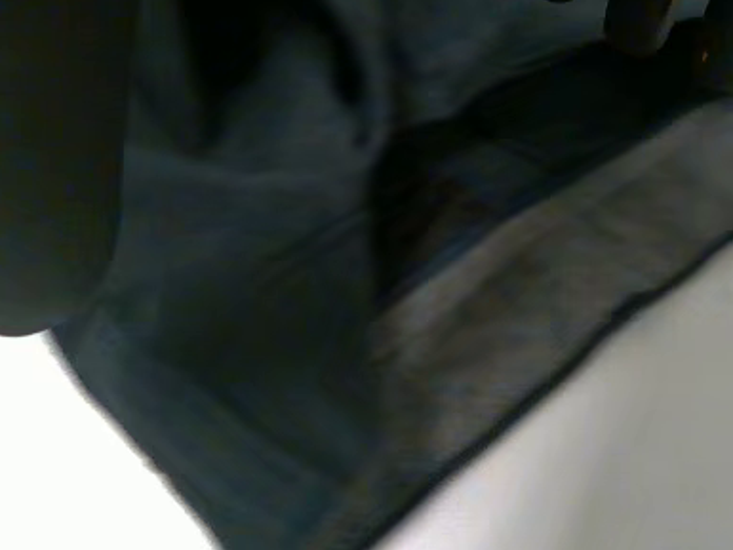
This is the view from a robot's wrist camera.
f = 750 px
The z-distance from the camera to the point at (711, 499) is 6.2 in.
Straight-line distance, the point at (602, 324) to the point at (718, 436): 1.4 in.
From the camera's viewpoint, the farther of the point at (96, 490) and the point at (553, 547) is the point at (96, 490).
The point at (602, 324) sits 6.9 in from the camera.
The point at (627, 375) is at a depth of 7.0 in.
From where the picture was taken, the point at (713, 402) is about 6.7 in away.
